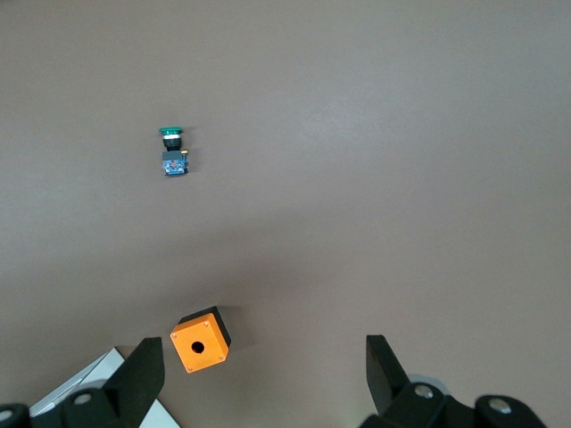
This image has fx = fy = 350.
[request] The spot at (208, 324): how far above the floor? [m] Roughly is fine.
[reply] Its height is 0.06 metres.
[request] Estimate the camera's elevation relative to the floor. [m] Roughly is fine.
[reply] It's 0.60 metres up.
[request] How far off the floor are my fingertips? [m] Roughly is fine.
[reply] The drop is 0.45 metres.
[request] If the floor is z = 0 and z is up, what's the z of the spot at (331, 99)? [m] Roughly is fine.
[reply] It's 0.00 metres up.
